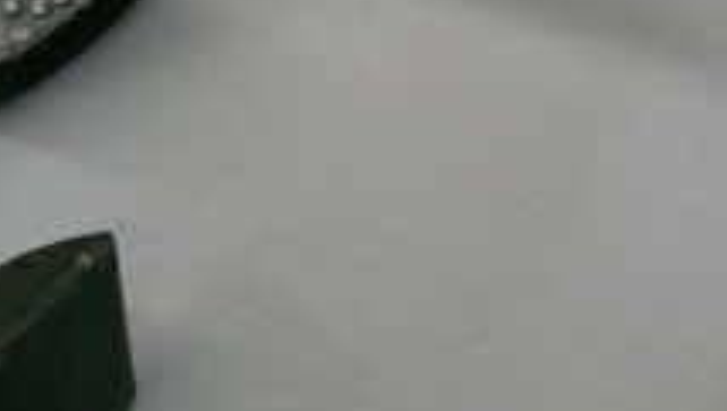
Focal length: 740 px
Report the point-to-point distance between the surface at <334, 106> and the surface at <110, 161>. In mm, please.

36

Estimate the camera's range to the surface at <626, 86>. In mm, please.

120

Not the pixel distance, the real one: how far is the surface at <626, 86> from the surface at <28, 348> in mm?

96

